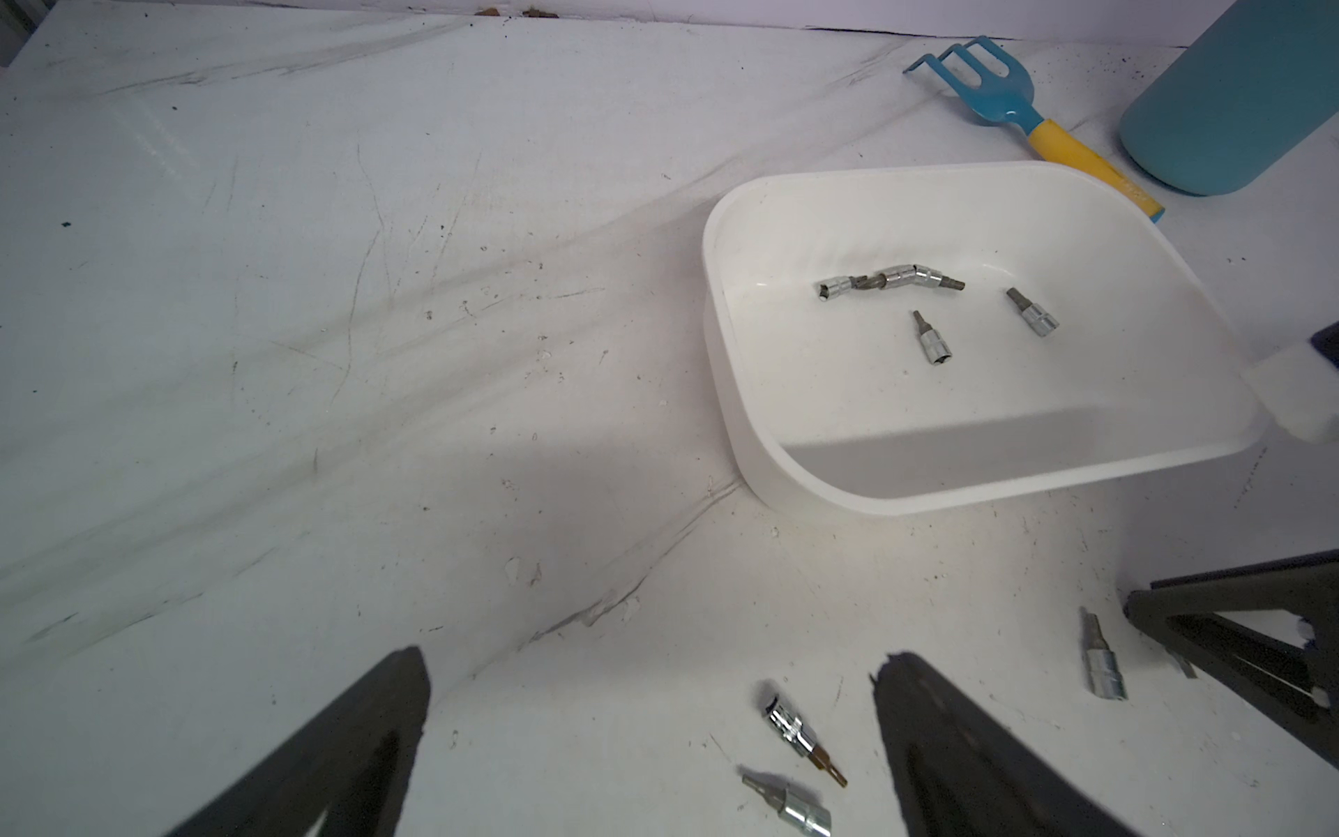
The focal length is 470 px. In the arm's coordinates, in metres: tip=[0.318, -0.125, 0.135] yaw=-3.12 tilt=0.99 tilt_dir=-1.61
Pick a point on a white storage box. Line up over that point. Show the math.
White storage box: at (740, 406)
Where the gripper would land: (636, 689)
Error right in the picture ~ 0.037 m
Error up in the picture ~ 0.091 m
Picture right, in the arm's axes = (cos(yaw), sin(yaw)) = (cos(-3.12), sin(-3.12)) = (-1.000, -0.022)
Picture up, in the arm's axes = (-sin(yaw), cos(yaw)) = (0.022, -1.000)
Move = error right * picture right + error up * picture up = 0.037 * (-1.000, -0.022) + 0.091 * (0.022, -1.000) = (-0.035, -0.092) m
Target = tip + move = (0.318, -0.125) + (-0.035, -0.092) = (0.283, -0.217) m
Distance to move = sqrt((-0.035)**2 + (-0.092)**2) = 0.098 m
Lined up already (within 0.02 m)? 0.098 >= 0.02, so no
